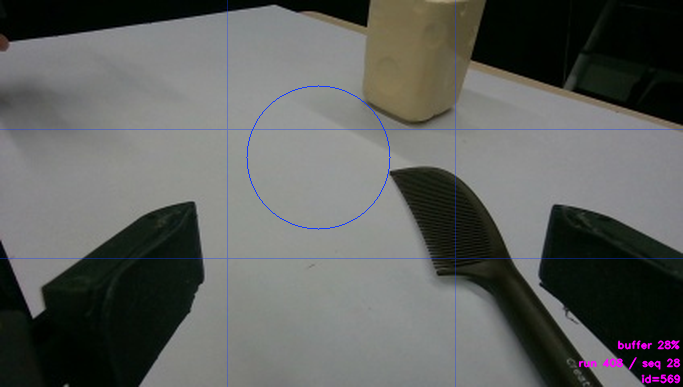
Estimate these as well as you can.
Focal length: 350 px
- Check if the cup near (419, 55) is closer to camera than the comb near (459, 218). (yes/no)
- no
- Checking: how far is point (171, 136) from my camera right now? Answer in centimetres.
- 30.4 centimeters
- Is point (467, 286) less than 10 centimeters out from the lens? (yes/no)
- no
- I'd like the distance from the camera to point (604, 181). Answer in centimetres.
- 28.5 centimeters
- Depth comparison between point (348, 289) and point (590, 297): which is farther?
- point (348, 289)
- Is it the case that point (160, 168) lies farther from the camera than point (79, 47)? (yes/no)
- no
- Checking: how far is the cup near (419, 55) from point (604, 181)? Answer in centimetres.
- 18.4 centimeters
